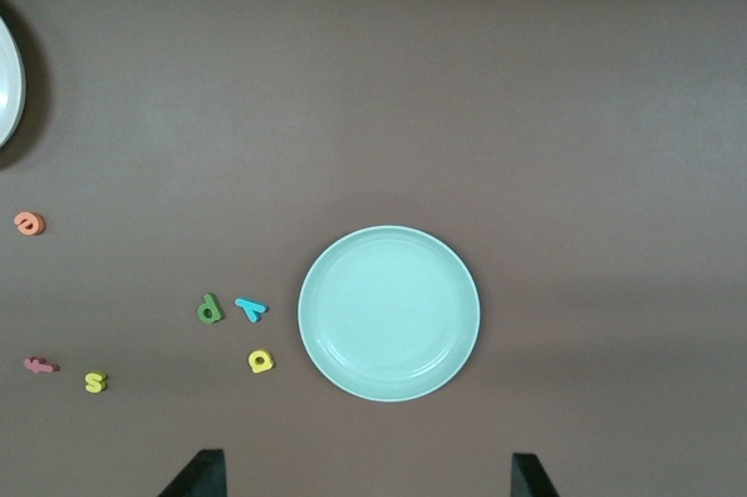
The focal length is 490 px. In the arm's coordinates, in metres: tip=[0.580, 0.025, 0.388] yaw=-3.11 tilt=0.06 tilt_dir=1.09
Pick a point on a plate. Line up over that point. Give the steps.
Plate: pixel (389, 303)
Going straight down, the gripper lands at: (401, 283)
Gap right in the picture ≈ -0.014 m
Gap up in the picture ≈ -0.023 m
Picture right, in the arm's axes = (cos(yaw), sin(yaw)) = (cos(-3.11), sin(-3.11)) = (-1.000, -0.032)
Picture up, in the arm's axes = (-sin(yaw), cos(yaw)) = (0.032, -1.000)
Move = gap right · picture right + gap up · picture up = -0.014 · (-1.000, -0.032) + (-0.023) · (0.032, -1.000) = (0.013, 0.023) m
Goal = tip + move = (0.580, 0.025) + (0.013, 0.023) = (0.593, 0.048) m
Length of the move = √(0.013² + 0.023²) = 0.026 m
Lined up before moving (within 0.02 m)? 0.026 ≥ 0.02, so no
